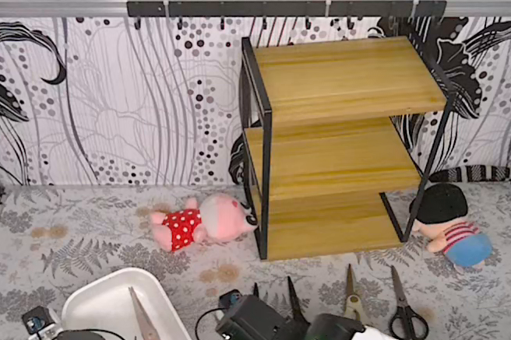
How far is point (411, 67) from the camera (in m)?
0.940
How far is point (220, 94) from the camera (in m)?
1.105
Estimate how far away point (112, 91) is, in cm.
109.1
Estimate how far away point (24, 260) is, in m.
1.122
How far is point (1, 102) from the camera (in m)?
1.105
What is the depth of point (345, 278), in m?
1.086
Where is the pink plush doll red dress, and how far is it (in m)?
(218, 217), 1.096 m
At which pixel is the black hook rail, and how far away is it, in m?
(134, 9), 0.920 m
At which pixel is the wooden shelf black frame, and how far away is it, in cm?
(340, 138), 109.3 cm
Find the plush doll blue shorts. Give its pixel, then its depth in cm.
(441, 210), 108.8 cm
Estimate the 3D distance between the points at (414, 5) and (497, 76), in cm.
26.2
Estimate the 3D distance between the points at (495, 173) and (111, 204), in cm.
82.7
